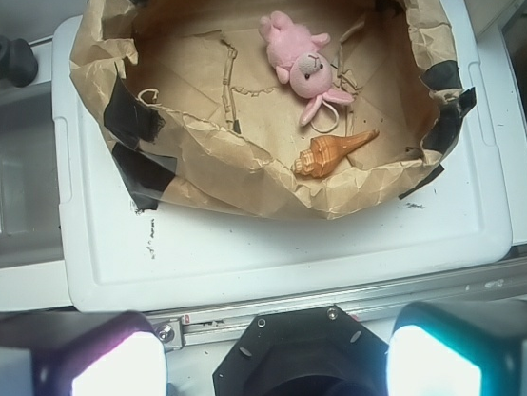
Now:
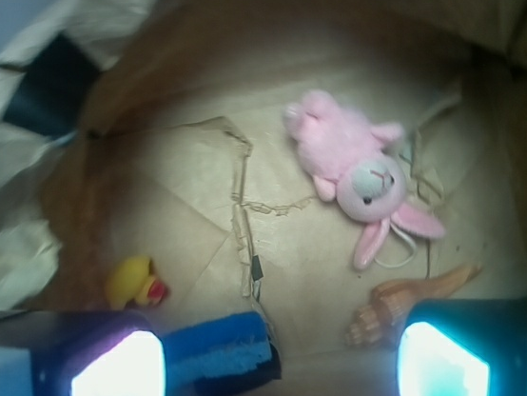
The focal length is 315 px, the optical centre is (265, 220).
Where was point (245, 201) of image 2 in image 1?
[232, 85]
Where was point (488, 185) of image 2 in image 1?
[384, 82]
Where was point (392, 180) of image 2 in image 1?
[321, 65]
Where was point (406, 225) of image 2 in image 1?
[331, 98]
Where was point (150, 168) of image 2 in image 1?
[168, 62]
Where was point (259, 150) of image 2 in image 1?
[242, 55]
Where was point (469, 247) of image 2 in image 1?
[371, 119]
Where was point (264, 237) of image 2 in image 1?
[243, 109]
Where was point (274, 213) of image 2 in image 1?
[250, 95]
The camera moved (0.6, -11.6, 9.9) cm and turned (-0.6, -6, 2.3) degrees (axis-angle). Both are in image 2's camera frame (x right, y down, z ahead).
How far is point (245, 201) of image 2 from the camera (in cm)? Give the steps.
Same point in image 1: (232, 85)
Lens distortion: small
Corrected for the turn = (232, 85) rotated by (0.6, 6, -2.3) degrees = (260, 83)
Disparity in y = 83 - 201 = -118 px
Pixels from centre = 83 - 220 = -137 px
Depth = (focal length · move down - pixels from centre · move ahead) / disparity = (315 · (-11.6) - (-137) · 9.9) / (-118) = (-3654 - (-1356.3)) / (-118) = -2297.7 / (-118) = 19.5 cm
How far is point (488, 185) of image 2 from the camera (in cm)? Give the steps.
Same point in image 1: (384, 82)
Lens distortion: too large to triangulate
Depth by eye ≈ 17.6 cm
